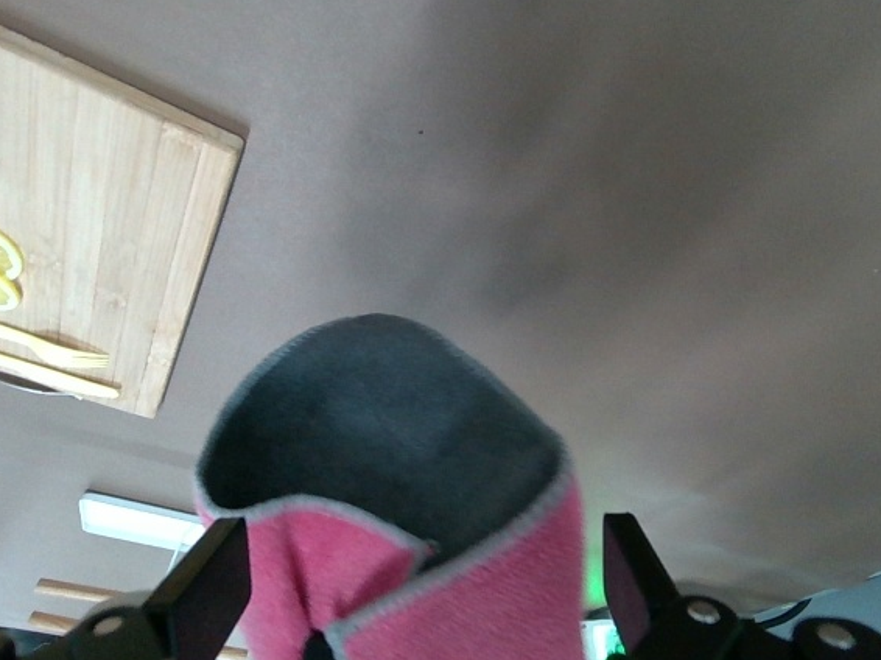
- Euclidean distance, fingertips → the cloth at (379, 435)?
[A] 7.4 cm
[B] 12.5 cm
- A
